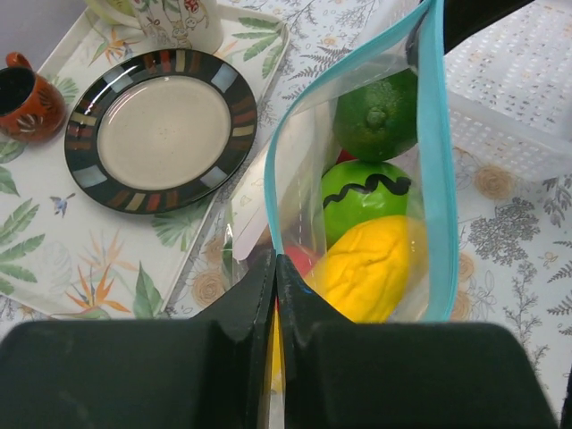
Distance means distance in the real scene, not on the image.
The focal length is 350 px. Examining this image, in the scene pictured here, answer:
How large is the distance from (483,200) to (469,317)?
128 mm

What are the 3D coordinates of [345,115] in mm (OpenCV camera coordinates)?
(41, -63, 217)

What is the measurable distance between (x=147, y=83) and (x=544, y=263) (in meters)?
0.49

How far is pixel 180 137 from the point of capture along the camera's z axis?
41.1 centimetres

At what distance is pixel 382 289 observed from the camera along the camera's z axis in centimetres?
18.6

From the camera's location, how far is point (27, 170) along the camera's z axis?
42.3cm

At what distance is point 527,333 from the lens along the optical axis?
32.5cm

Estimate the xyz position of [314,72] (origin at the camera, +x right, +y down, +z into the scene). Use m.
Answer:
(0.046, -0.188, 0.453)

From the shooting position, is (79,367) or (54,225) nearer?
(79,367)

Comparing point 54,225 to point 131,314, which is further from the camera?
point 54,225

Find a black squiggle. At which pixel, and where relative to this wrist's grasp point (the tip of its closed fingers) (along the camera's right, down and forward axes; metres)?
(366,189), offset (0.057, -0.036, 0.075)

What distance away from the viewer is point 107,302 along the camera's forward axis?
35.9 centimetres

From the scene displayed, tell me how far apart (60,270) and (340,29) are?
46.2cm

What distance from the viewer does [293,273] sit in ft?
0.38

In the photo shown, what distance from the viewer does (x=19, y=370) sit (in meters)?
0.03

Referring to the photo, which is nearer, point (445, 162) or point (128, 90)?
point (445, 162)

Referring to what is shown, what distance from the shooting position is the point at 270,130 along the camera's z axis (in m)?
0.43

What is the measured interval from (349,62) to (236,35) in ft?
1.20
